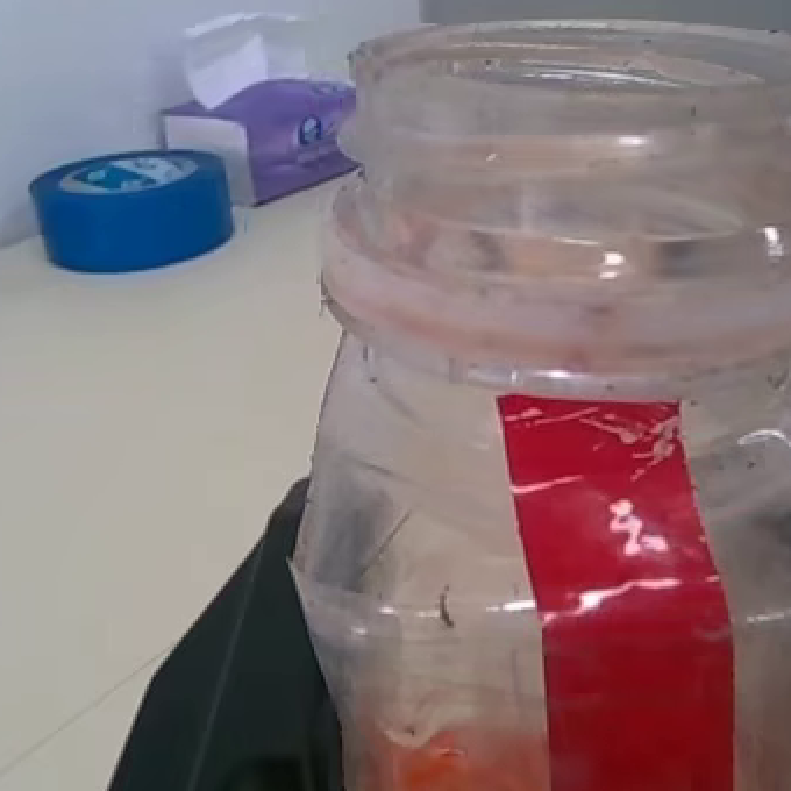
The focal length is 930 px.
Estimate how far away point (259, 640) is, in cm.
6.7
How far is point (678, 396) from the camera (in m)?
0.063
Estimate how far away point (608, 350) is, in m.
0.062
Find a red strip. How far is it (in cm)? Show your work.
Pixel: (636, 622)
Edges: (548, 681), (731, 661)
Apparent size = √((731 − 548)² + (681 − 661)²) = 184 px
Physical size ≈ 1.2 cm
Depth = focal length × physical size / apparent size = 930 × 1.2 / 184 = 6.1 cm
